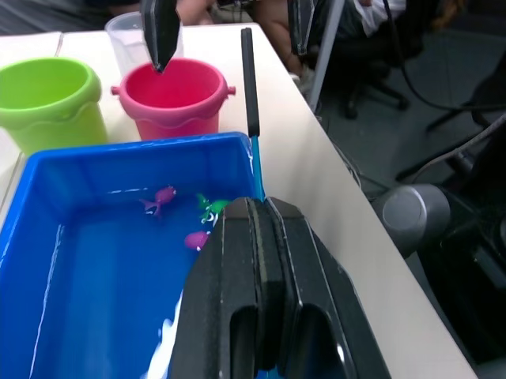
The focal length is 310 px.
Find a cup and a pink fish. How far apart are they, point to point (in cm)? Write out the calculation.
Cup: pixel (60, 122), depth ~ 30.4 cm
Pink fish: pixel (164, 197), depth ~ 30.1 cm
Offset across the image ~ 12.6 cm
Depth offset = 30.4 - 30.1 = 0.3 cm
Distance = sqrt(offset across the image**2 + depth offset**2) = sqrt(12.6**2 + 0.3**2) = 12.6 cm
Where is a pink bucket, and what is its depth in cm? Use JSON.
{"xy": [179, 112], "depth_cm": 30.6}
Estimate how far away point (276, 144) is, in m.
0.426
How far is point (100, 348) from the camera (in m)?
0.229
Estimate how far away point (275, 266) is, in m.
0.061
